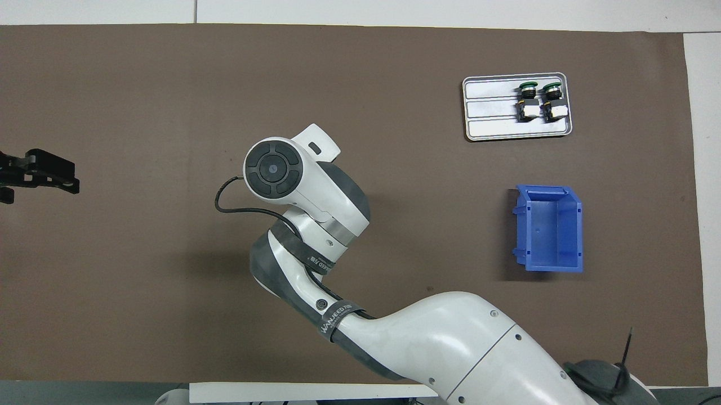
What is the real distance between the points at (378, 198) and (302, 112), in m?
0.261
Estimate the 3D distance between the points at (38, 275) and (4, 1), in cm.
64.3
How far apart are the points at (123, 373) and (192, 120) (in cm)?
56.0
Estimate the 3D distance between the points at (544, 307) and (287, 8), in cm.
88.8
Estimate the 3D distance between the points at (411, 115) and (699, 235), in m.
0.685
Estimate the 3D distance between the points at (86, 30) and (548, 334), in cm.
124.0
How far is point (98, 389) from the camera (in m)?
1.561
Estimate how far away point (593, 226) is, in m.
0.848
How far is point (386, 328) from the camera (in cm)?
42.0
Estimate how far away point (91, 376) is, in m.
0.811
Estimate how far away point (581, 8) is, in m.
0.894
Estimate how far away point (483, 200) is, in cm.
85.1
